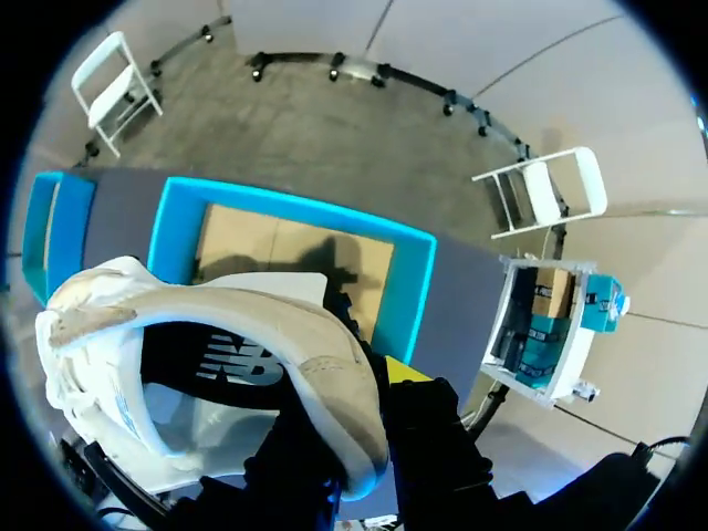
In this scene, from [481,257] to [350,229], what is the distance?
32.8cm

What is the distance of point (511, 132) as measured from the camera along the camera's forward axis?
1.412 m

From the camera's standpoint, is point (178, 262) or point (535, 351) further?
point (535, 351)

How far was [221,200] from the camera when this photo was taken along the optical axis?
0.298m

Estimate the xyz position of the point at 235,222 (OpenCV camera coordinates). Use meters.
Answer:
(-0.231, -0.084, 0.346)

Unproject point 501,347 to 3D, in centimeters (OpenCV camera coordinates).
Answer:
(89.4, 51.5, 134.1)

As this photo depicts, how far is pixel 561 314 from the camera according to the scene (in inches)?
39.61

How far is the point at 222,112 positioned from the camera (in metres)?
0.913

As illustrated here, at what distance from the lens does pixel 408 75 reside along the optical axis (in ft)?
3.924

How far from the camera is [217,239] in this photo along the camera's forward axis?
33.9 cm

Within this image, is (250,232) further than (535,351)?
No

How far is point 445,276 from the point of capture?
1.569 ft

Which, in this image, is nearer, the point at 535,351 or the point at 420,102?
the point at 535,351

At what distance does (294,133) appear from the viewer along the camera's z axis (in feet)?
3.455

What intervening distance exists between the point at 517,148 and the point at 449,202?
3.425 feet

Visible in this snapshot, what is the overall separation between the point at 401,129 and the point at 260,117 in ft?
2.737

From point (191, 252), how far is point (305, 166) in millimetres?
926

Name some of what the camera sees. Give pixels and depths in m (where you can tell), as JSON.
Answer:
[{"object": "white shoe", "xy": [211, 333]}, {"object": "shoebox", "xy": [404, 278], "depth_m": 0.358}]
